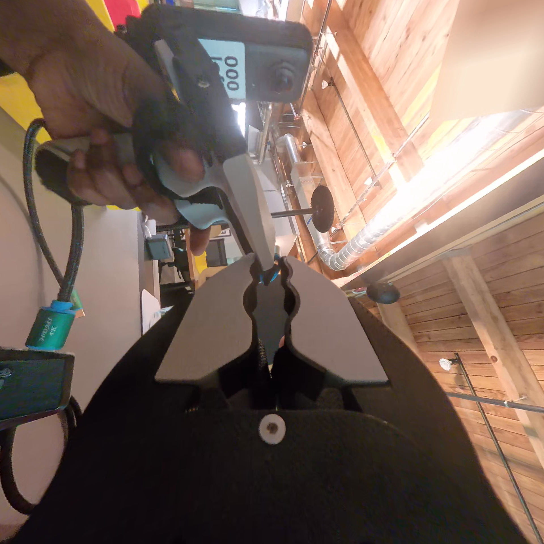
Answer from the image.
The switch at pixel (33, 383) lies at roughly 5.9 inches from the camera.
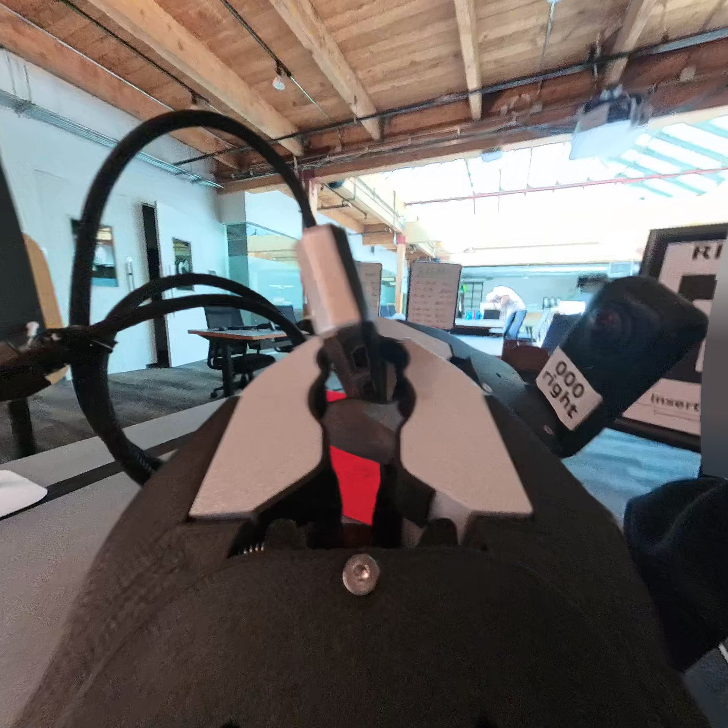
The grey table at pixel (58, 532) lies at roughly 14.1 inches from the camera.
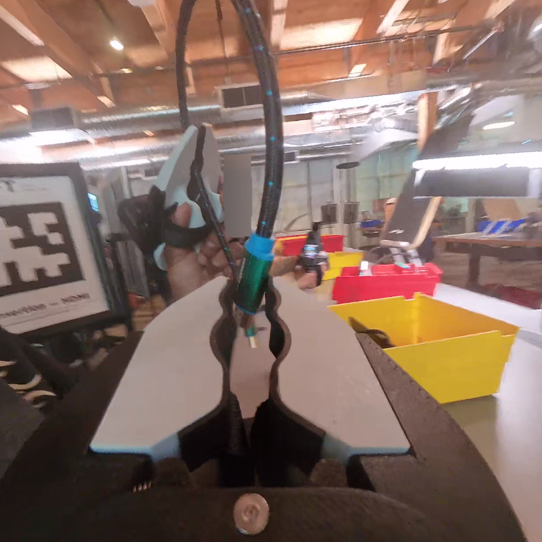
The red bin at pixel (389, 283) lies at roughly 36.1 inches from the camera.
